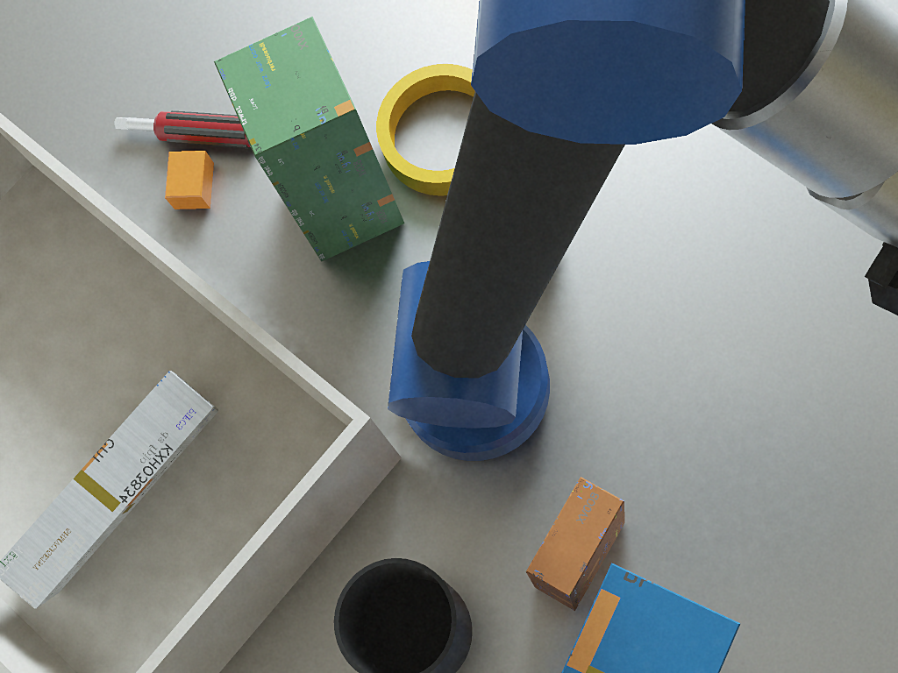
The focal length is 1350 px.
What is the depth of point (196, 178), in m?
0.988
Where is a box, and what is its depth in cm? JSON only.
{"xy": [577, 543], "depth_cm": 81.4}
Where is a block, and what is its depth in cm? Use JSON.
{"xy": [189, 180], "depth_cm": 98.9}
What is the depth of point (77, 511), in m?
0.852
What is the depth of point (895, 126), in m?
0.498
